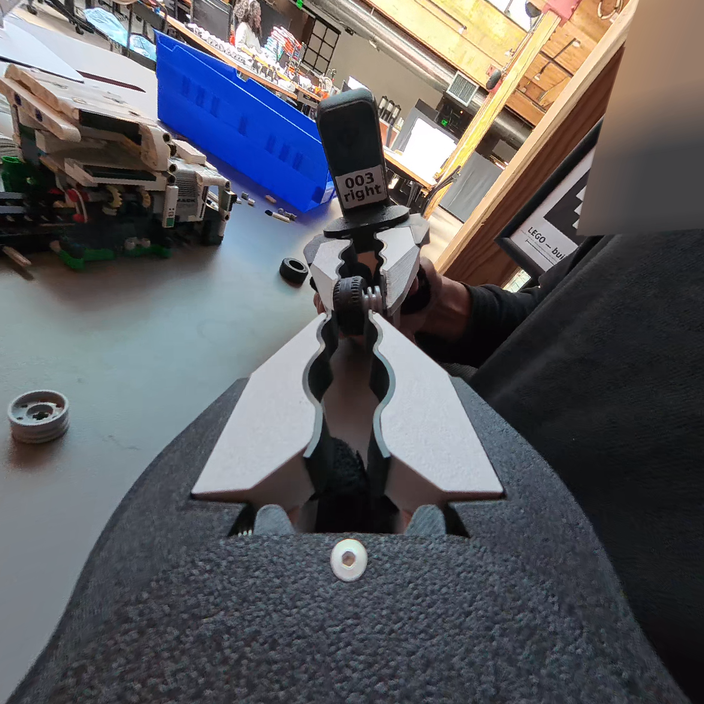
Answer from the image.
<question>Is point column 363, row 176 or is point column 594, row 92 the farther one from the camera?</question>
<answer>Between point column 363, row 176 and point column 594, row 92, the more distant from the lens is point column 594, row 92.</answer>
<question>Verify: point column 43, row 473 has smaller depth from the camera than point column 621, row 368.</question>
<answer>Yes</answer>
<question>What's the camera depth reading for point column 660, row 652? I need it in centimeters.</question>
<answer>Seen from the camera, point column 660, row 652 lies at a depth of 13.5 cm.</answer>
<question>Depth of point column 112, row 300 from the viewer? I need it in centimeters.</question>
<answer>Point column 112, row 300 appears at a camera distance of 19.8 cm.</answer>
<question>point column 155, row 620 further than 8 cm from cam</question>
<answer>No</answer>
